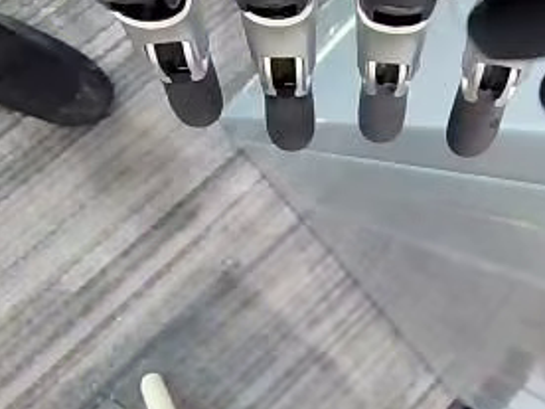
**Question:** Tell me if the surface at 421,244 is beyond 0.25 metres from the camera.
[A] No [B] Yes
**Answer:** B

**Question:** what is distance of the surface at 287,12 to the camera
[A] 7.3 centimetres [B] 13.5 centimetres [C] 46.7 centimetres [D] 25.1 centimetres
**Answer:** B

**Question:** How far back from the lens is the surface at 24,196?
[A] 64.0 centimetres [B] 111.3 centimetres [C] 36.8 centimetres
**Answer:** A

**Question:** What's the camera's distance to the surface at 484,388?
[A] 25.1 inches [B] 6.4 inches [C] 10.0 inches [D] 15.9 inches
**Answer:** A

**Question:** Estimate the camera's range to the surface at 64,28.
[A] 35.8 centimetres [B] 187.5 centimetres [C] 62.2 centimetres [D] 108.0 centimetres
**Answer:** C

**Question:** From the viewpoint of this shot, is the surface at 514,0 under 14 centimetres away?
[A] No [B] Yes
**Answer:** B

